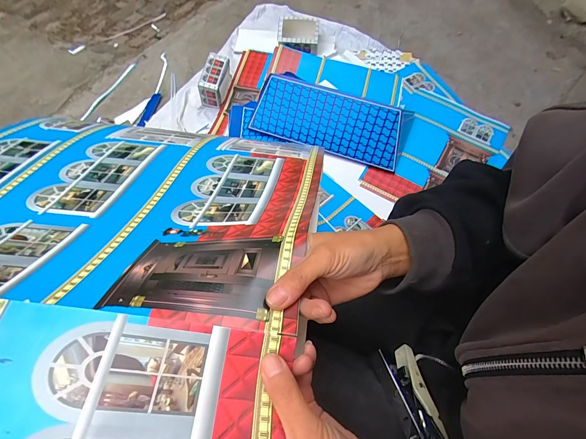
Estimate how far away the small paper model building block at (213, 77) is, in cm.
110.4
